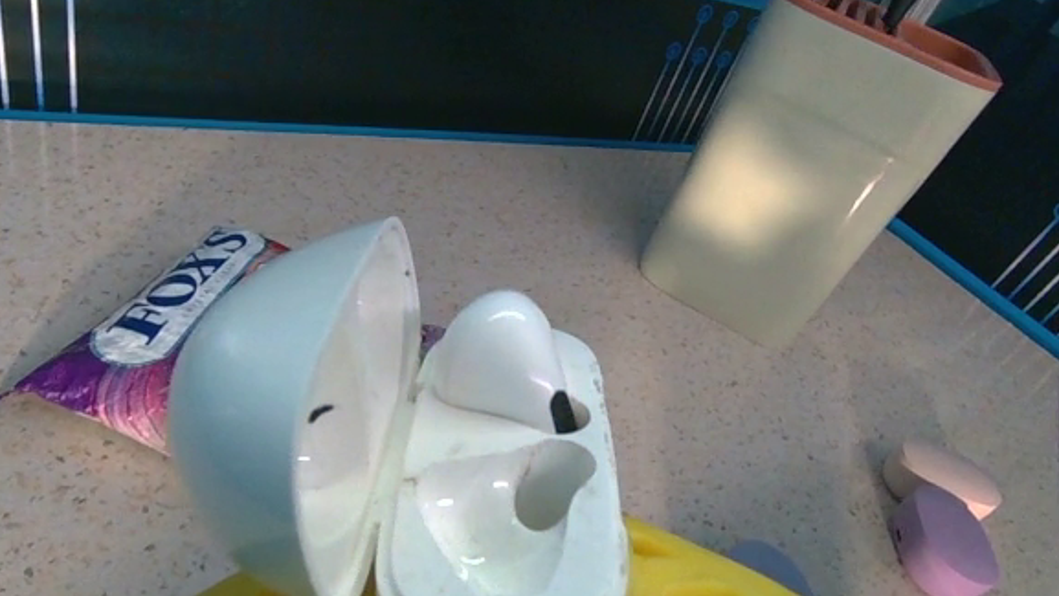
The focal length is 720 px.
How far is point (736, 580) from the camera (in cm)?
6.9
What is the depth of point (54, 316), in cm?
31.7
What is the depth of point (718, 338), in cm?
47.6
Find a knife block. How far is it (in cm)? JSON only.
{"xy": [837, 114], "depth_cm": 39.5}
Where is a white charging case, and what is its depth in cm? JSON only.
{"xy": [329, 464], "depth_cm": 5.4}
